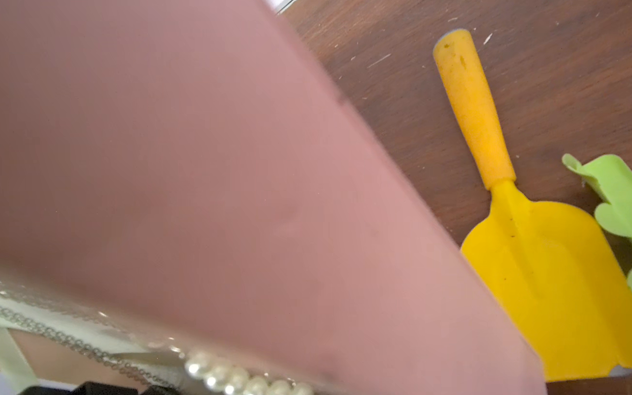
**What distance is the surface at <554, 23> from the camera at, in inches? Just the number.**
9

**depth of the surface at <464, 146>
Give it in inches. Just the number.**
9

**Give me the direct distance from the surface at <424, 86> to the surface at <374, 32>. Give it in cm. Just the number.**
9

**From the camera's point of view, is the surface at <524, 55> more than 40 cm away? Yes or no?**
no

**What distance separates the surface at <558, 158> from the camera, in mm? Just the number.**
192

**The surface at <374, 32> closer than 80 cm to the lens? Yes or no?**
yes

